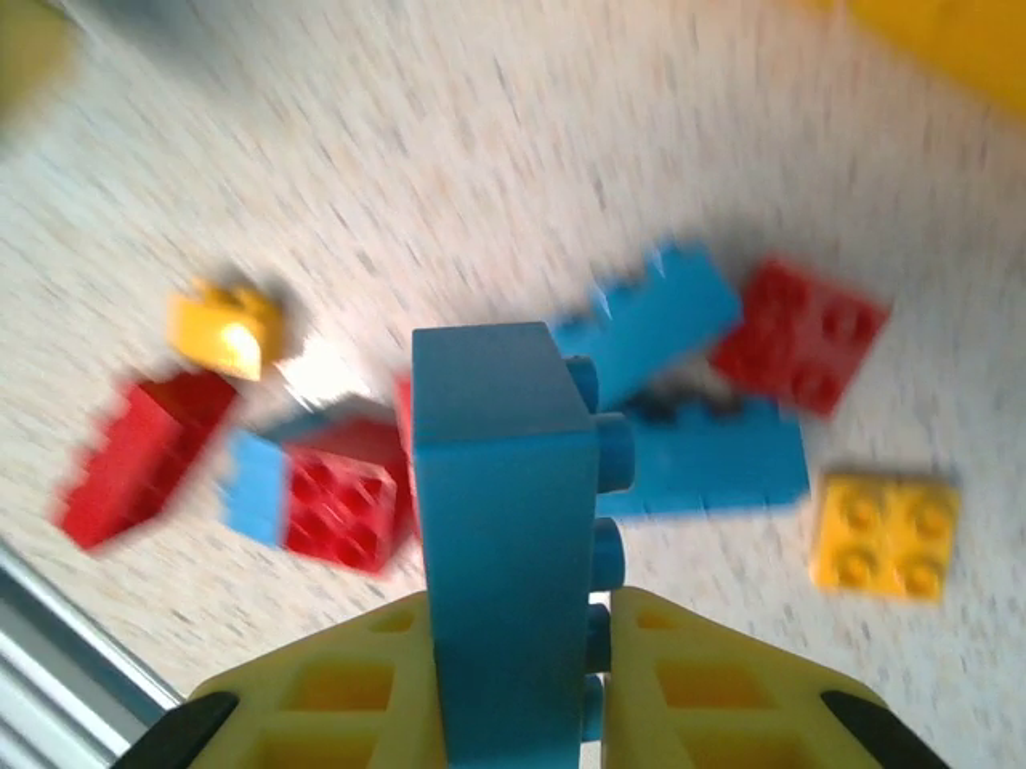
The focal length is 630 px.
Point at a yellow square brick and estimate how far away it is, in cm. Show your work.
Pixel: (885, 540)
Edges: (878, 593), (893, 477)
Apparent size = √((893 − 878)² + (593 − 477)²) = 117 px
Actual size ≈ 3.1 cm
Distance = focal length × actual size / apparent size = 630 × 3.1 / 117 = 16.7 cm
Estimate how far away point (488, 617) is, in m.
0.072
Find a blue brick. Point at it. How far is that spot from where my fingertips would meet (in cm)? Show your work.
Where the fingertips would meet: pixel (524, 623), depth ≈ 9.3 cm
Blue brick: pixel (702, 463), depth ≈ 15.2 cm
Ahead = object depth − fingertip depth = 15.2 − 9.3 = 5.9 cm
Right of the fingertips ≈ 4.4 cm
Down from the fingertips ≈ -1.7 cm
Distance = √(ahead² + right² + down²) = √(5.9² + 4.4² + (-1.7)²) = 7.6 cm
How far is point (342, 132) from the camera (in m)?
0.187
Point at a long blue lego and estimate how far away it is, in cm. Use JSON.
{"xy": [515, 455], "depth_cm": 6.3}
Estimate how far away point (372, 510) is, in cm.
16.7
